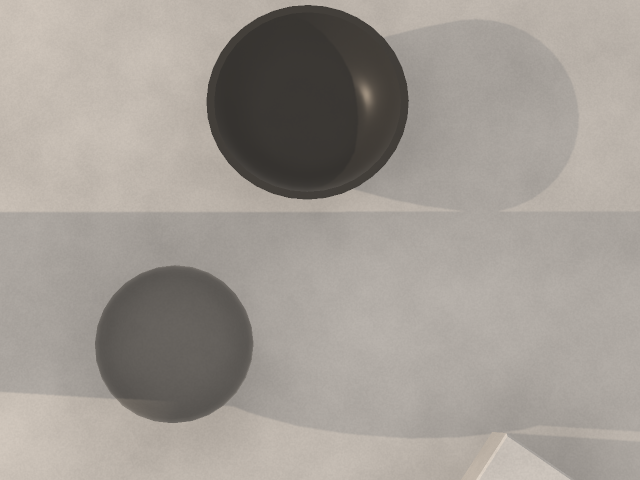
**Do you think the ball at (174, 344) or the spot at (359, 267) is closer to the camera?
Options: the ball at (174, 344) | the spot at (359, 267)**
the ball at (174, 344)

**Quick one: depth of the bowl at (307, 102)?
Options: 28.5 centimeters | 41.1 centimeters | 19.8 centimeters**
41.1 centimeters

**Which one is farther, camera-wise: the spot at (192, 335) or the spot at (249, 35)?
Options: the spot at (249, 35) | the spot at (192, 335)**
the spot at (249, 35)

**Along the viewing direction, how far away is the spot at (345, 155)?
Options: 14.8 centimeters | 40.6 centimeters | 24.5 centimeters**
40.6 centimeters

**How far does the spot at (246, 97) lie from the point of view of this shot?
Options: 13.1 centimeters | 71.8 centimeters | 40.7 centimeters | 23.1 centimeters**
40.7 centimeters

